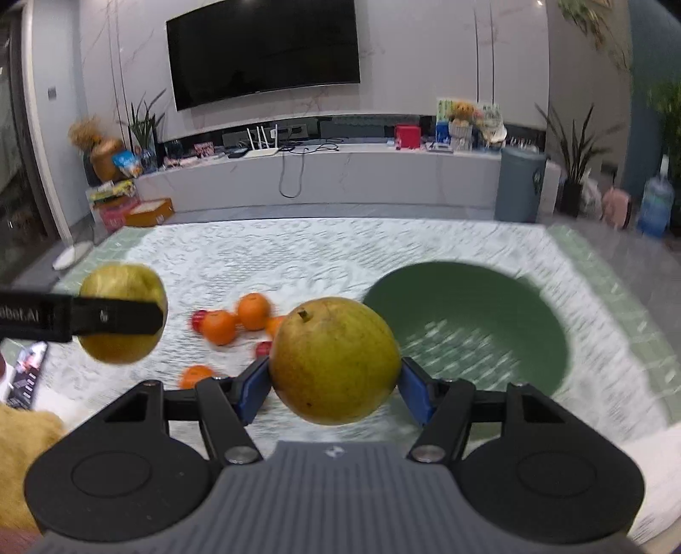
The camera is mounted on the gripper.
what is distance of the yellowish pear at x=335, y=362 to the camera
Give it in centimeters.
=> 11.2 centimeters.
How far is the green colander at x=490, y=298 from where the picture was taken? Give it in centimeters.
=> 32.6 centimeters.
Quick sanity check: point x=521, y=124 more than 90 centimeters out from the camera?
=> Yes.
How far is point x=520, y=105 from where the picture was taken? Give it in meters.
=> 1.510 meters.
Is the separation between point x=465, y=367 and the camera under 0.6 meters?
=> Yes.
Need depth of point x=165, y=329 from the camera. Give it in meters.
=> 0.400 meters.
